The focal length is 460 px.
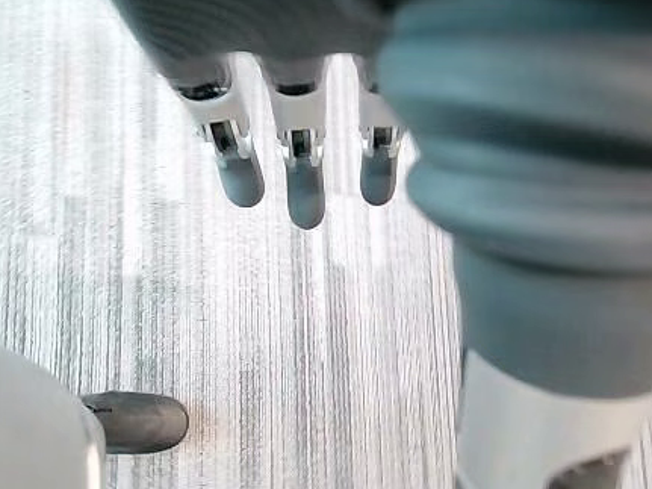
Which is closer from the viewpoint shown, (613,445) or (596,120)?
(596,120)

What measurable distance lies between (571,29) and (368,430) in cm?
61.0

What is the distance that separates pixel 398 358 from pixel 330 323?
0.375 ft

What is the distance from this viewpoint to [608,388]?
6.1cm

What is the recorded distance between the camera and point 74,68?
1.790 feet

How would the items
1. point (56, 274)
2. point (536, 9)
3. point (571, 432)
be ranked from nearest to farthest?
point (536, 9)
point (571, 432)
point (56, 274)

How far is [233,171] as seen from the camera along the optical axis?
189 millimetres

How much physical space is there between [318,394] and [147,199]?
32.0 centimetres

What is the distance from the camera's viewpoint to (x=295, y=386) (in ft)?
1.856

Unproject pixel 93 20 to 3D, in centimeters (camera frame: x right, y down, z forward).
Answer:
(-27.5, -26.3, 56.5)

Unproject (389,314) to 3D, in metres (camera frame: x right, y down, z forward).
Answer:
(0.092, 0.098, 0.636)

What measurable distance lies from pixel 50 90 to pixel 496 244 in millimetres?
607

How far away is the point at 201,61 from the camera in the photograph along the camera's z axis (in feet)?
0.297

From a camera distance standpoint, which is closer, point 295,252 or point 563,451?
point 563,451

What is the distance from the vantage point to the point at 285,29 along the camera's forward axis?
6.6 cm

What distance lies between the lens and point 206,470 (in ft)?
1.660

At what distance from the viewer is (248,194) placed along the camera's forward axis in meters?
0.215

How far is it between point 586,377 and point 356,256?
0.574 metres

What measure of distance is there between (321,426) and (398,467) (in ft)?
0.420

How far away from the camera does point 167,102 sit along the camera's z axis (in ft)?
1.888

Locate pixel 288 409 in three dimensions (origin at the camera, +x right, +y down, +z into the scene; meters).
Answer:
(-0.046, 0.207, 0.556)

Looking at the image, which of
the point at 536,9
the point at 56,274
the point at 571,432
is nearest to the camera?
the point at 536,9

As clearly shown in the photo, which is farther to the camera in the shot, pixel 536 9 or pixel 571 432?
pixel 571 432
